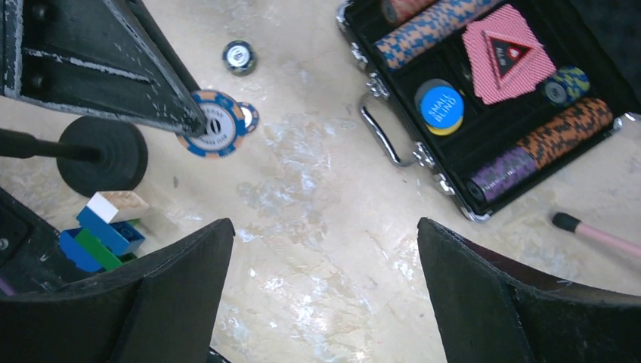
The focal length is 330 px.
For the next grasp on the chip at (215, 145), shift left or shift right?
left

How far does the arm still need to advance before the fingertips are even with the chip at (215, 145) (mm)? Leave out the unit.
66

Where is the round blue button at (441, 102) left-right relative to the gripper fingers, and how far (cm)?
right by 13.8

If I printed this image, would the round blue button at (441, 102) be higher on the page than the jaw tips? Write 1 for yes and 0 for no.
1

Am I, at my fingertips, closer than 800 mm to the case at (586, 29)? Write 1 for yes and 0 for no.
1

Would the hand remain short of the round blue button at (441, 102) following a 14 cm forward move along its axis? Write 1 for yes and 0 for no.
1

